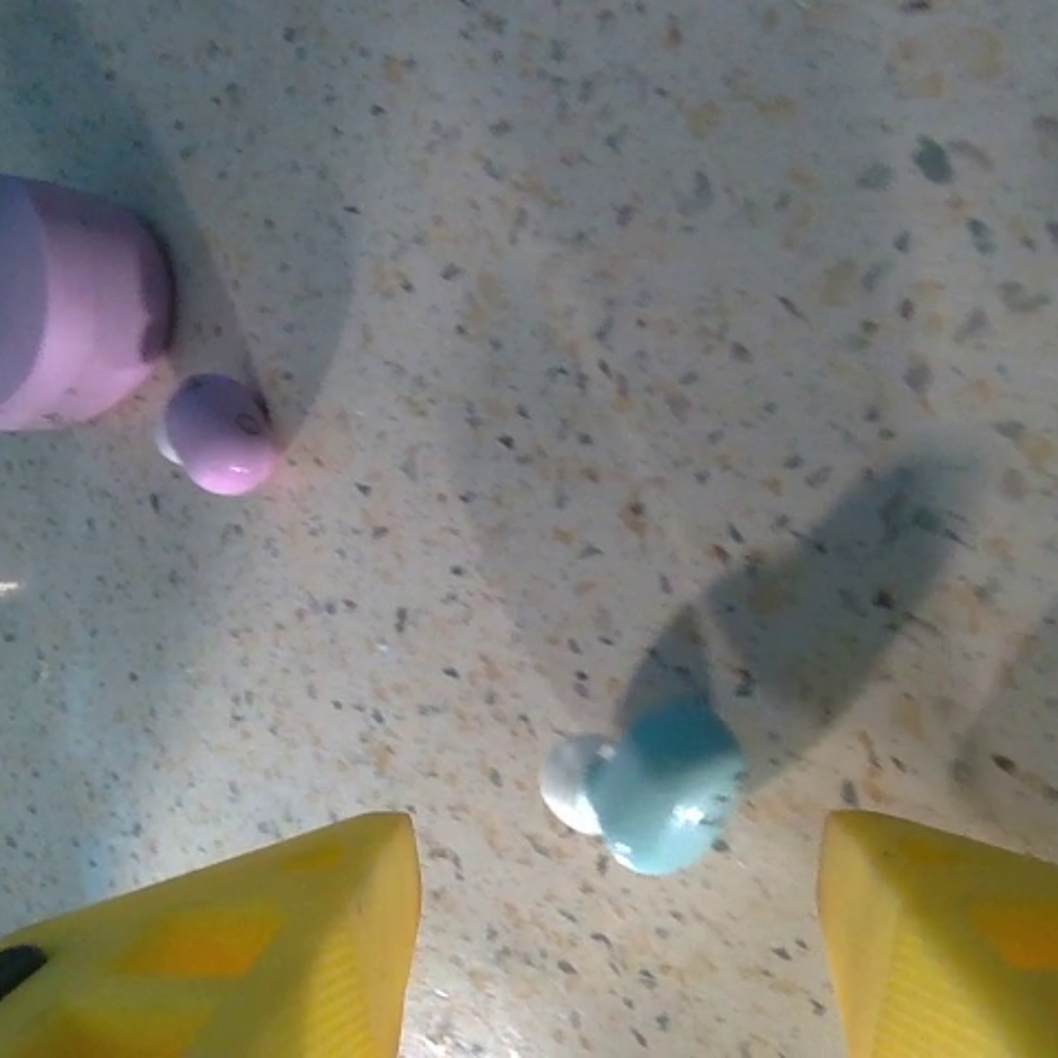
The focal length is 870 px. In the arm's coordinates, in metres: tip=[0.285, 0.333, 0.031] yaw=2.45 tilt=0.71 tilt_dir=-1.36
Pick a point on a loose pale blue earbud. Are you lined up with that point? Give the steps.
Loose pale blue earbud: pixel (646, 787)
Spot straight below the gripper: (664, 829)
Offset right in the image ≈ -0.002 m
Offset up in the image ≈ 0.004 m
Image right, in the arm's axes = (cos(yaw), sin(yaw)) = (cos(2.45), sin(2.45)) = (-0.770, 0.638)
Image up, in the arm's axes = (-sin(yaw), cos(yaw)) = (-0.638, -0.770)
Move = offset right × image right + offset up × image up = -0.002 × (-0.770, 0.638) + 0.004 × (-0.638, -0.770) = (-0.001, -0.004) m
Target = tip + move = (0.285, 0.333) + (-0.001, -0.004) = (0.284, 0.329) m
Length of the move = √((-0.001)² + (-0.004)²) = 0.004 m
Lined up (within 0.02 m)? 0.004 < 0.02, so yes
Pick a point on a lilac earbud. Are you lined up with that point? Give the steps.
Lilac earbud: pixel (223, 430)
Spot straight below the gripper: (664, 829)
Offset right in the image ≈ -0.082 m
Offset up in the image ≈ 0.050 m
Image right, in the arm's axes = (cos(yaw), sin(yaw)) = (cos(2.45), sin(2.45)) = (-0.770, 0.638)
Image up, in the arm's axes = (-sin(yaw), cos(yaw)) = (-0.638, -0.770)
Move = offset right × image right + offset up × image up = -0.082 × (-0.770, 0.638) + 0.050 × (-0.638, -0.770) = (0.031, -0.091) m
Target = tip + move = (0.285, 0.333) + (0.031, -0.091) = (0.316, 0.242) m
Length of the move = √(0.031² + (-0.091)²) = 0.096 m
Lined up (within 0.02 m)? 0.096 ≥ 0.02, so no
